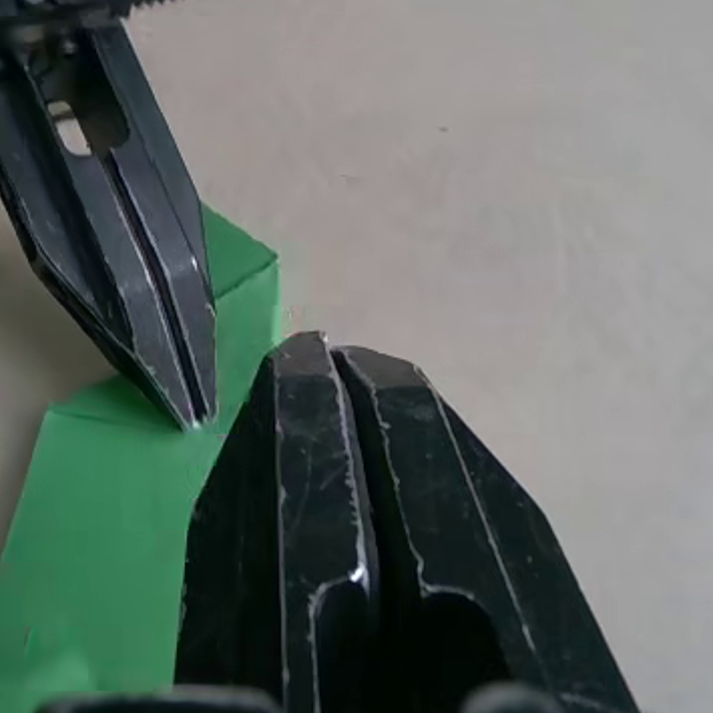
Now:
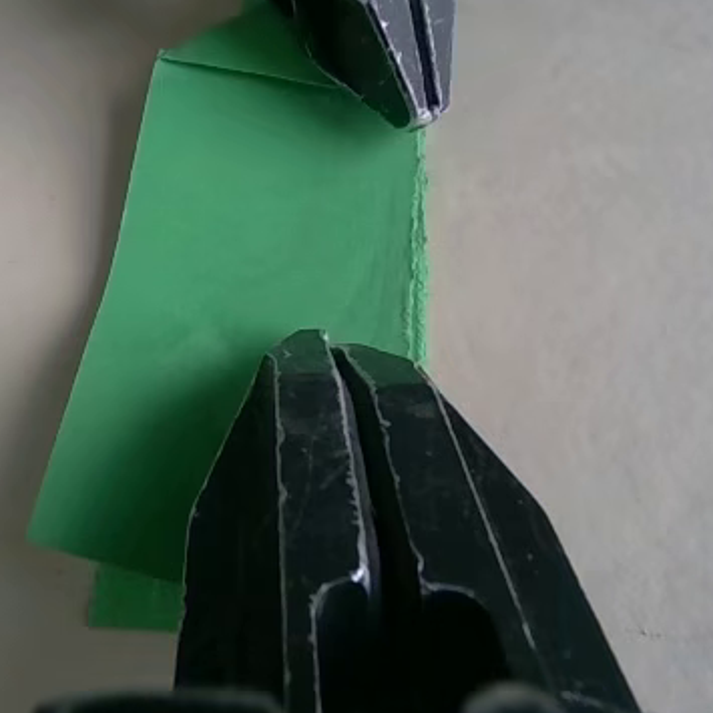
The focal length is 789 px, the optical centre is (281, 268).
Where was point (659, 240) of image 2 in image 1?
hidden
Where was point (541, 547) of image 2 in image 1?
on the gripper
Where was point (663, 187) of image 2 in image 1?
hidden
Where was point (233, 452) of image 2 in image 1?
on the gripper
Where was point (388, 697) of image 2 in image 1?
on the gripper
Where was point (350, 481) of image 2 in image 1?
on the gripper
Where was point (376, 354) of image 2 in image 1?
on the gripper
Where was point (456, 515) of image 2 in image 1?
on the gripper
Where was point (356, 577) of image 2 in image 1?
on the gripper
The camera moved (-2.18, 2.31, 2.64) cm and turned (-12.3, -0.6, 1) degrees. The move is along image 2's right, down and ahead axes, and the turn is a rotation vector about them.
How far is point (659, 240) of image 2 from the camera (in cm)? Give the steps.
In image 1: hidden, so can't triangulate
Depth: about 11.3 cm
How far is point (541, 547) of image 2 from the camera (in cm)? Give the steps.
In image 1: it moves with the camera, so can't triangulate
Depth: about 6.4 cm
